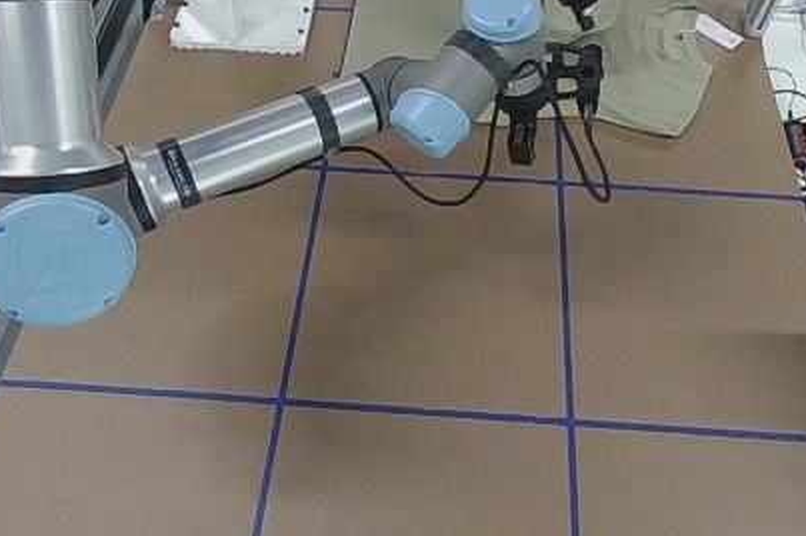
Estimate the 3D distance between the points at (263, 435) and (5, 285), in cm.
50.4
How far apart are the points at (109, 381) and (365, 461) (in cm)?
37.9
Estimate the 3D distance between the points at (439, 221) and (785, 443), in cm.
58.0
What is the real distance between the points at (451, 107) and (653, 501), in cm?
58.9
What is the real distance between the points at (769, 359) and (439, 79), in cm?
67.5
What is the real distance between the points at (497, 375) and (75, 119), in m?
0.67
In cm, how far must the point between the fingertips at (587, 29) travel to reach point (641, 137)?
21.6
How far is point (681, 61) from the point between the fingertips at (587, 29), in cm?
26.5
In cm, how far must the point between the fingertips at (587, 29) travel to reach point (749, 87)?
36.0
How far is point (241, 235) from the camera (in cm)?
117.6
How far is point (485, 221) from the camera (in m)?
1.19
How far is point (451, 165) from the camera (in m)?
1.26
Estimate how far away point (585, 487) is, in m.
0.96
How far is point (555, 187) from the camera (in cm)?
123.0
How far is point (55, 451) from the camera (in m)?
0.98
